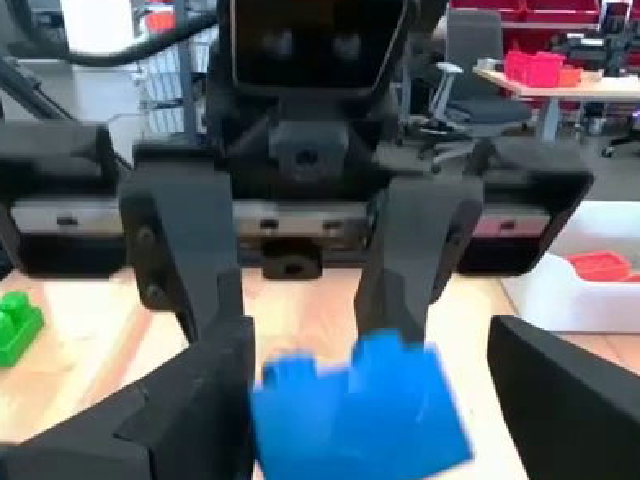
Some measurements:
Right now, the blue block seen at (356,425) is 3 centimetres from the gripper tips.
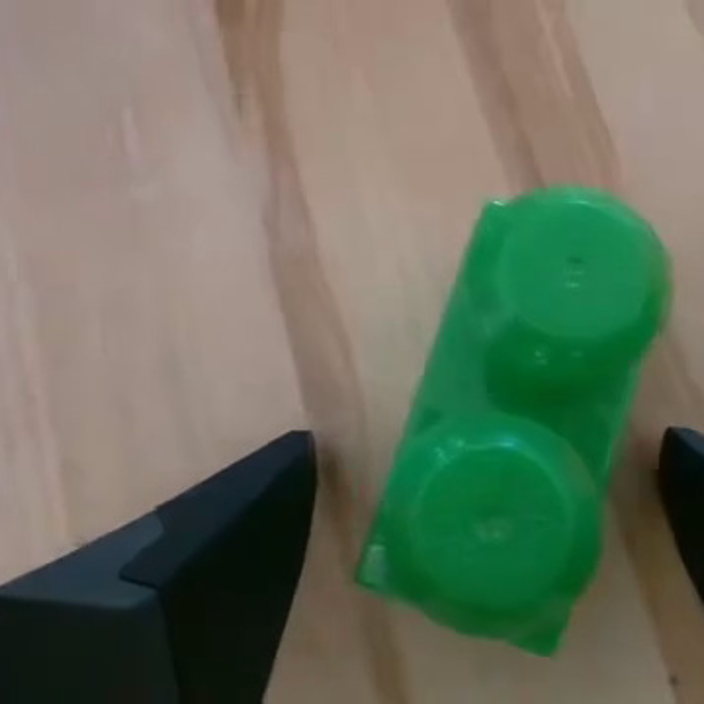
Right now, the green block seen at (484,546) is 3 centimetres from the gripper tips.
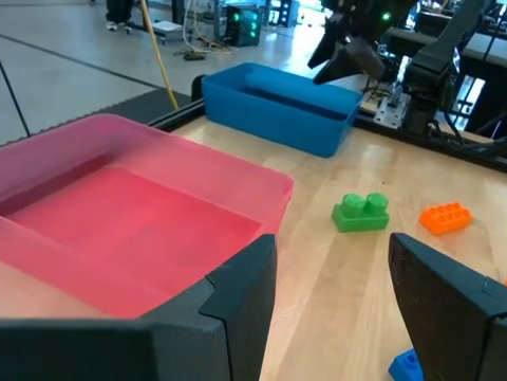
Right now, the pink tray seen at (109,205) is 34 centimetres from the gripper tips.
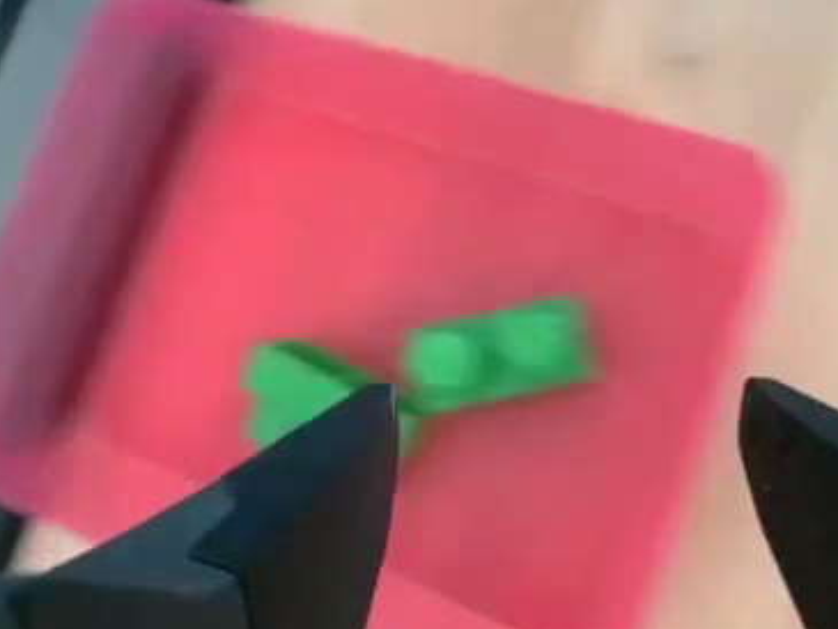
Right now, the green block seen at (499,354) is 15 centimetres from the gripper tips.
